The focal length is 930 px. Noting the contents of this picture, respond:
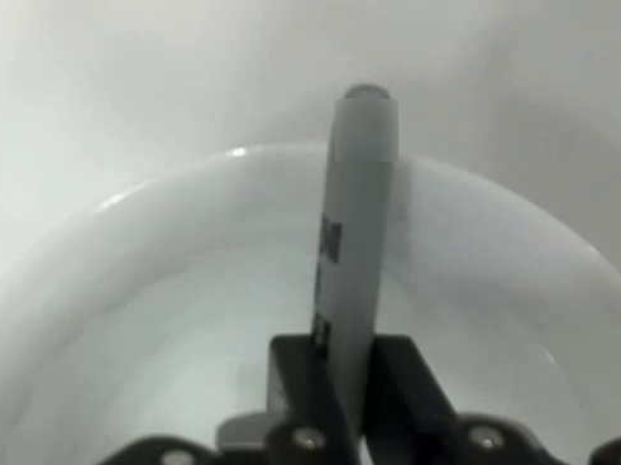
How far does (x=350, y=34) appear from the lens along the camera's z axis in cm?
23.8

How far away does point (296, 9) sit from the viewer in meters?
0.236

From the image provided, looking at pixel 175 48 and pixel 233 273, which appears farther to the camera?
pixel 175 48

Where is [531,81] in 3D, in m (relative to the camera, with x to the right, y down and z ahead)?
(0.054, -0.037, 0.245)

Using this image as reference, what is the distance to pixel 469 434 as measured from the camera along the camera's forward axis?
0.131 metres

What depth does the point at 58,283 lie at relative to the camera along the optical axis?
16.6cm

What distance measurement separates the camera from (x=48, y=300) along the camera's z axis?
0.165 meters

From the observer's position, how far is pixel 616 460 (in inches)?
4.95

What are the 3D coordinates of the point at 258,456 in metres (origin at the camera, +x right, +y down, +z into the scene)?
(-0.007, 0.032, 0.130)

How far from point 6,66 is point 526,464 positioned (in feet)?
0.515

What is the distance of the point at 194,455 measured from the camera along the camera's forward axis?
118mm

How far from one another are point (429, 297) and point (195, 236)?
50mm

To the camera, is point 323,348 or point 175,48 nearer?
point 323,348

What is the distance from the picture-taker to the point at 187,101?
0.749 ft

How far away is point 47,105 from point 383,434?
0.391 feet

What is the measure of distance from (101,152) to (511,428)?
12.7 cm

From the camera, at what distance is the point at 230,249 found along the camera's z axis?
0.190 meters

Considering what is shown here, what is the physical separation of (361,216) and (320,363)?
1.03 inches

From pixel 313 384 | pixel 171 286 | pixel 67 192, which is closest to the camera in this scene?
pixel 313 384

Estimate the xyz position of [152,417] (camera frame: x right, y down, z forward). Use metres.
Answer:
(-0.035, 0.042, 0.204)

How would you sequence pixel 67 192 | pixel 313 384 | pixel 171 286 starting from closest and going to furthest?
pixel 313 384 → pixel 171 286 → pixel 67 192

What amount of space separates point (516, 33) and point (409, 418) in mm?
134
